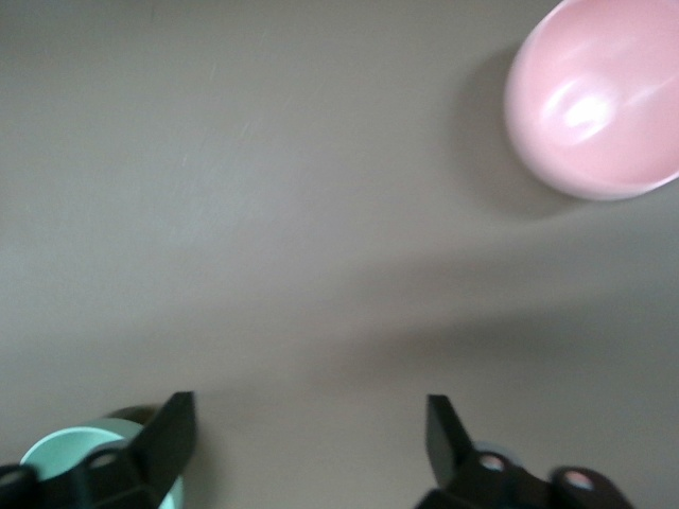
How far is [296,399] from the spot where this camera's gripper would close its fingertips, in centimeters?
20.4

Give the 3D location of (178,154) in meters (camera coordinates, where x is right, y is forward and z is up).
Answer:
(-0.139, 0.347, 0.087)

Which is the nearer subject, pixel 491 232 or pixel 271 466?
pixel 491 232

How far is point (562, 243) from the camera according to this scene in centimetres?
32.6

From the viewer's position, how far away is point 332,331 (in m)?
0.35

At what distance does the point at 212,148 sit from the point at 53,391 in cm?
26.8

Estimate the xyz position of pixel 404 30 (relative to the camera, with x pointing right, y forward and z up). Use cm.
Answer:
(4.9, 32.2, 17.9)

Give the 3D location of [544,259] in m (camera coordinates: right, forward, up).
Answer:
(0.163, 0.328, -0.002)

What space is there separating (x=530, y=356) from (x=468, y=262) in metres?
0.09

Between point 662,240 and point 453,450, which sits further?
point 662,240

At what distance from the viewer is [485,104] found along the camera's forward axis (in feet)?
1.05

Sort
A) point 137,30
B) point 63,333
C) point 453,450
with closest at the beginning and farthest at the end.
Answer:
point 453,450
point 137,30
point 63,333

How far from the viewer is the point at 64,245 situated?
36.2 centimetres

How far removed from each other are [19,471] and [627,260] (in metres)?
0.38

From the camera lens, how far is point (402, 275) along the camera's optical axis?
33.9cm

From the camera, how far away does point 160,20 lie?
1.113 ft

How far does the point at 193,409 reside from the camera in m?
0.15

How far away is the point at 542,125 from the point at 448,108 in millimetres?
71

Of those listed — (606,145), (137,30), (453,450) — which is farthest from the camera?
(137,30)

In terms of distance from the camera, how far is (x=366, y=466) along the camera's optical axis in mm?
355

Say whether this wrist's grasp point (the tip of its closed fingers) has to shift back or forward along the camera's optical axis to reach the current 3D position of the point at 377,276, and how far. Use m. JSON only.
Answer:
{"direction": "forward", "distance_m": 0.177}

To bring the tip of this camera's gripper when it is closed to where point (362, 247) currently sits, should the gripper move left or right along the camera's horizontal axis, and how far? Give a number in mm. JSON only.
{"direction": "right", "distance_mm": 27}

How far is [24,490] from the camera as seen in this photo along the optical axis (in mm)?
95

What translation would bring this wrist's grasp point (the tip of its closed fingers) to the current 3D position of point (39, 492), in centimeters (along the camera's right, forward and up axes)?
(-6.3, -6.4, 0.2)

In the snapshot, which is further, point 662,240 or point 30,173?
point 30,173

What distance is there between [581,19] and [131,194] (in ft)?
1.22

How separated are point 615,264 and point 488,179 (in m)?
0.12
